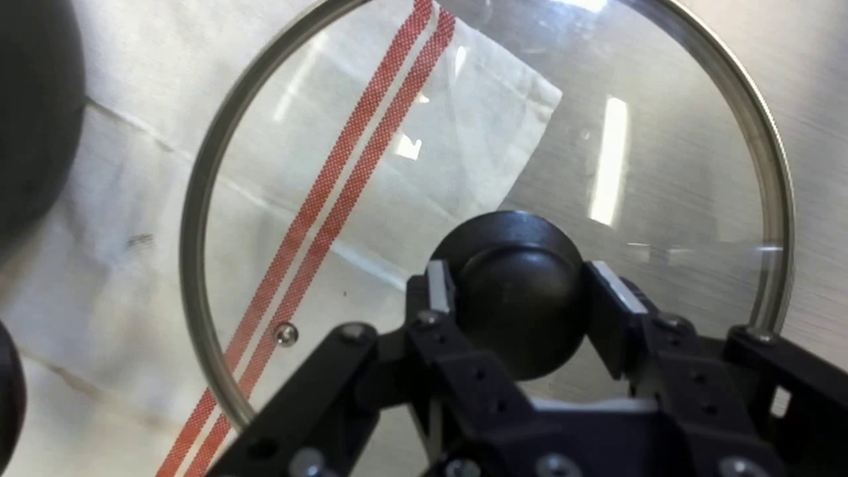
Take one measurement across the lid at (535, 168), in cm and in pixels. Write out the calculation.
Real size ~ 24.0 cm
Opposite edges: (182, 232), (773, 125)
Size in pixels = sqrt((773 - 182)**2 + (232 - 125)**2) = 601 px
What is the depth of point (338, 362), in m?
0.106
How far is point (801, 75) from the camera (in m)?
0.260
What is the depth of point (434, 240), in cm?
26.9
